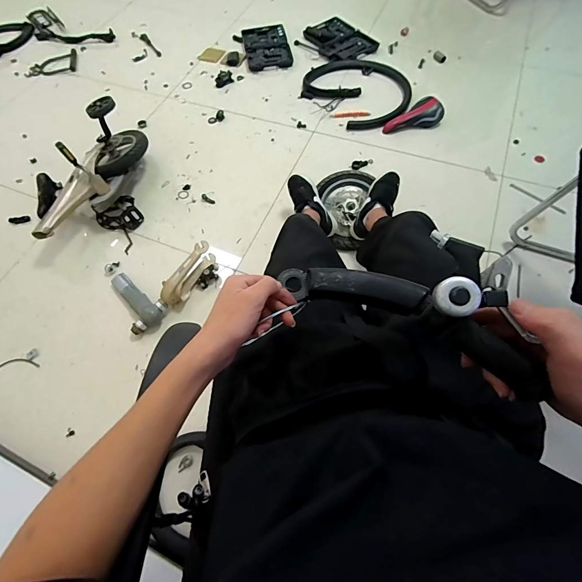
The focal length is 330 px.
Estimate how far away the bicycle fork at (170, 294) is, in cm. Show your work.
Endpoints: (120, 299), (215, 257)
Actual size ~ 35.3 cm
Size in the image = sqrt((215 - 120)**2 + (299 - 257)**2) = 104 px
Depth = focal length * actual size / size in the image = 330 * 35.3 / 104 = 112.0 cm
